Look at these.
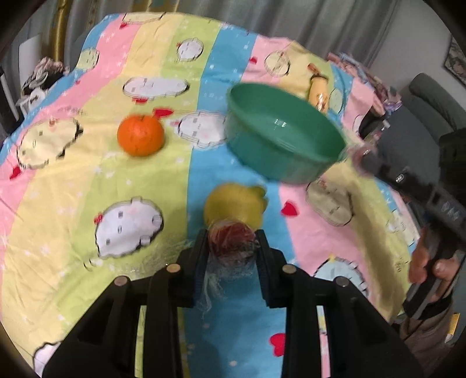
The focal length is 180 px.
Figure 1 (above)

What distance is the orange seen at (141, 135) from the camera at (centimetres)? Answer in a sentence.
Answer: Along the camera's viewing axis, the orange seen at (141, 135) is 18.3 cm out.
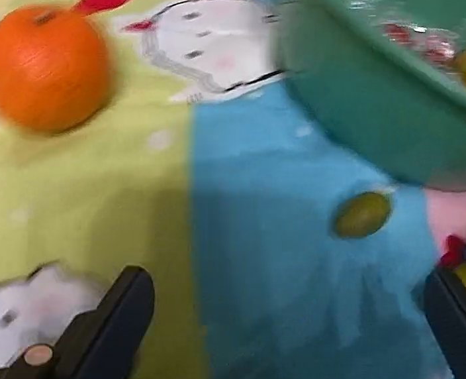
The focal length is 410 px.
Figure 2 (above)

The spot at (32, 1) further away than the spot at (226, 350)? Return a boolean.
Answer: true
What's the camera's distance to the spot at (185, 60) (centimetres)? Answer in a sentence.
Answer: In this image, the depth of the spot at (185, 60) is roughly 22.0 cm.
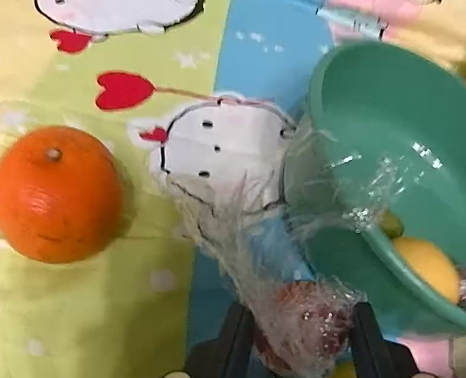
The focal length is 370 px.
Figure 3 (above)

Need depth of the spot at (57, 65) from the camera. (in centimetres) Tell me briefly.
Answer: The depth at the spot at (57, 65) is 23.0 cm.
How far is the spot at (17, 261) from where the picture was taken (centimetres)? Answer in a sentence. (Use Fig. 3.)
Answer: The spot at (17, 261) has a depth from the camera of 15.2 cm.
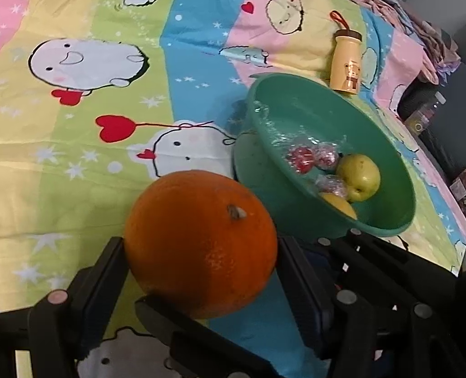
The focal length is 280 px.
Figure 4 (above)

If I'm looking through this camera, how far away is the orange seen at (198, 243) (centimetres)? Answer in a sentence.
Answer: The depth at the orange seen at (198, 243) is 9.0 cm.
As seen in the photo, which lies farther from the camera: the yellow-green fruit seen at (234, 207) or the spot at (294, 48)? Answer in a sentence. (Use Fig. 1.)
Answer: Of the yellow-green fruit seen at (234, 207) and the spot at (294, 48), the more remote from the camera is the spot at (294, 48).
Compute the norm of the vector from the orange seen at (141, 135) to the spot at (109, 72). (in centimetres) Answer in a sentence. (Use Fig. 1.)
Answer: The real-world distance between the orange seen at (141, 135) and the spot at (109, 72) is approximately 40.6 cm.
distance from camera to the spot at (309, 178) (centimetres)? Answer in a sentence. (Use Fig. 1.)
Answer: The z-distance from the camera to the spot at (309, 178) is 23.2 cm.
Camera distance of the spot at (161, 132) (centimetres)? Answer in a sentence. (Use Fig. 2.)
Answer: The camera is separated from the spot at (161, 132) by 18.5 cm.
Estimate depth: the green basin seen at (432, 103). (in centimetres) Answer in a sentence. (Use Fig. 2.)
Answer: The image puts the green basin seen at (432, 103) at a depth of 14.3 cm.
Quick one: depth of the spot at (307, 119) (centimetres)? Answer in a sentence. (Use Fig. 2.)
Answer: From the look of it, the spot at (307, 119) is 20.9 cm from the camera.
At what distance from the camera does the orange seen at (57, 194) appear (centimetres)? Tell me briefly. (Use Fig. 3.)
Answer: The depth of the orange seen at (57, 194) is 13.6 cm.
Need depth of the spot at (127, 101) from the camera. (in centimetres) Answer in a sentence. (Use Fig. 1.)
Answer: In camera coordinates, the spot at (127, 101) has a depth of 27.8 cm.
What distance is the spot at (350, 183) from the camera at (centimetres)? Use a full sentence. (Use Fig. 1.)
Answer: The distance between the camera and the spot at (350, 183) comes out to 31.0 cm.
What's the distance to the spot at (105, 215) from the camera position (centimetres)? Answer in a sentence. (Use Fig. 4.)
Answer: In camera coordinates, the spot at (105, 215) has a depth of 19.4 cm.
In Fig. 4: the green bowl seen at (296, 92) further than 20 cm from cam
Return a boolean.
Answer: true
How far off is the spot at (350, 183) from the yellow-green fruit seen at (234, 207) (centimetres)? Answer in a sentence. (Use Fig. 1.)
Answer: The spot at (350, 183) lies at a distance from the yellow-green fruit seen at (234, 207) of about 29.0 cm.
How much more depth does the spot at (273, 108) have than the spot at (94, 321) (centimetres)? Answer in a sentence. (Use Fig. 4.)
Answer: The spot at (273, 108) is more remote from the camera than the spot at (94, 321) by 23.5 cm.
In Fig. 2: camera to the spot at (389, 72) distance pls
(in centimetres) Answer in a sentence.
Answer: The estimated depth of the spot at (389, 72) from the camera is 14.6 cm.
